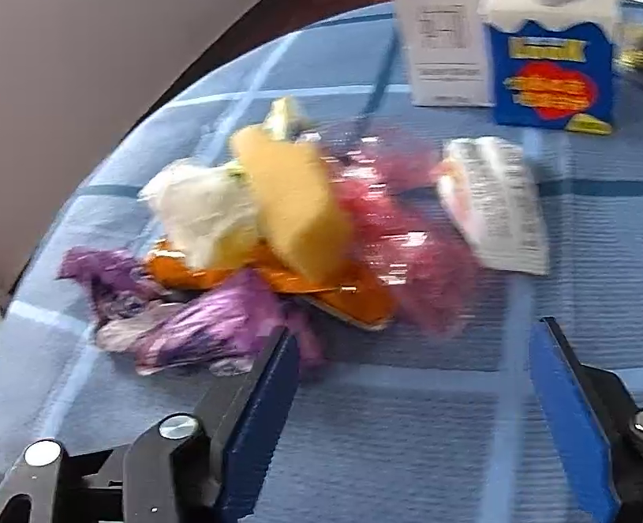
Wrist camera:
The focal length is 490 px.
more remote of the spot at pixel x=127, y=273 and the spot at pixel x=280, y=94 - the spot at pixel x=280, y=94
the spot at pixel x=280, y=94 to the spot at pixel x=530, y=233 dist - 9 inches
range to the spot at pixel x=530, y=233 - 8 inches
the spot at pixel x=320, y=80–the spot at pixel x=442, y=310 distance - 9 inches
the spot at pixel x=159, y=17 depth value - 61 inches
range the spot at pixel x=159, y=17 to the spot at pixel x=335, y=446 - 70 inches
